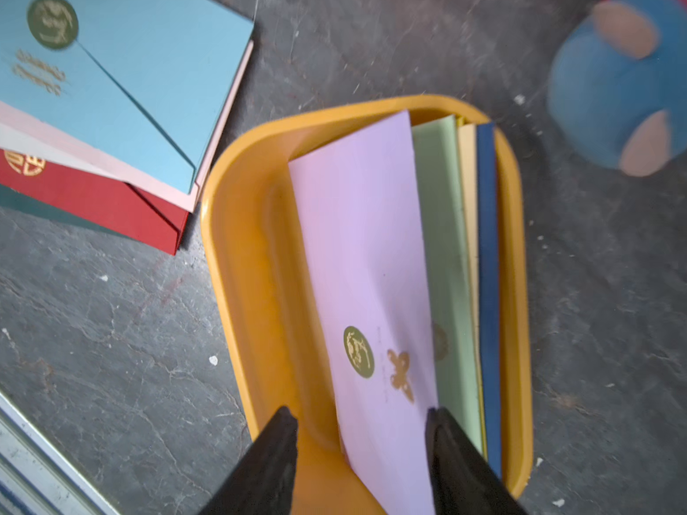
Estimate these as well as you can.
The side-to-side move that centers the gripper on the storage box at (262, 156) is 5.7cm left.
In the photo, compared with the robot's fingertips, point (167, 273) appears higher.
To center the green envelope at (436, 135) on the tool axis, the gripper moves 3.1cm right and 7.1cm up.
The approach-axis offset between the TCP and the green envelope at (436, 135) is 8.5cm.
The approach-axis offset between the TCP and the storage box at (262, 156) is 10.2cm.
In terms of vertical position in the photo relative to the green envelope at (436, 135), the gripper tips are further down.
